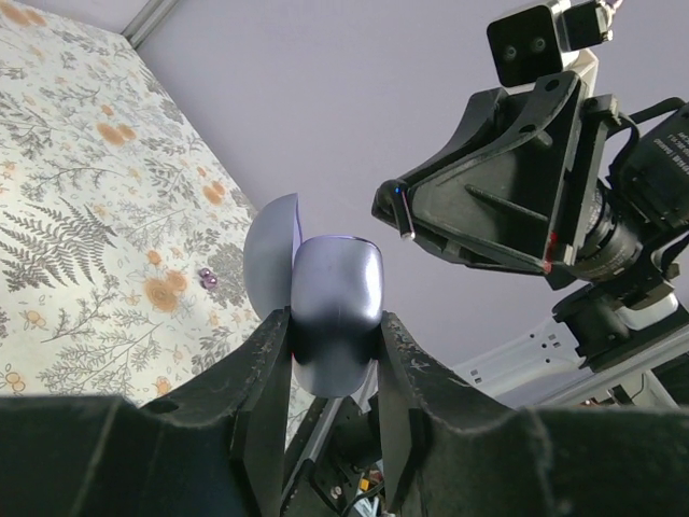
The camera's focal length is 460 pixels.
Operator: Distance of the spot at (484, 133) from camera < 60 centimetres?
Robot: yes
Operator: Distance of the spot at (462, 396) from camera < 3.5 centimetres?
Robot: no
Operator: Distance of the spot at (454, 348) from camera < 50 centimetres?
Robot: no
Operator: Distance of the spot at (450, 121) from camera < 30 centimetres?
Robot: no
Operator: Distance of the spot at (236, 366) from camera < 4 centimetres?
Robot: no
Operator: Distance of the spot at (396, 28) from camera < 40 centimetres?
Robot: no
